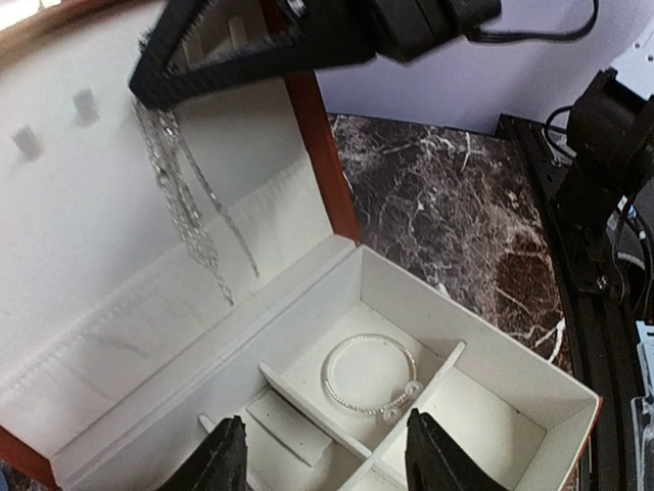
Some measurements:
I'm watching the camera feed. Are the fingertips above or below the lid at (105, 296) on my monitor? below
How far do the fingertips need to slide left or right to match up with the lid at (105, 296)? left: 9.4 centimeters
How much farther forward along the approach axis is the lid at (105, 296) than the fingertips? approximately 4.8 centimeters
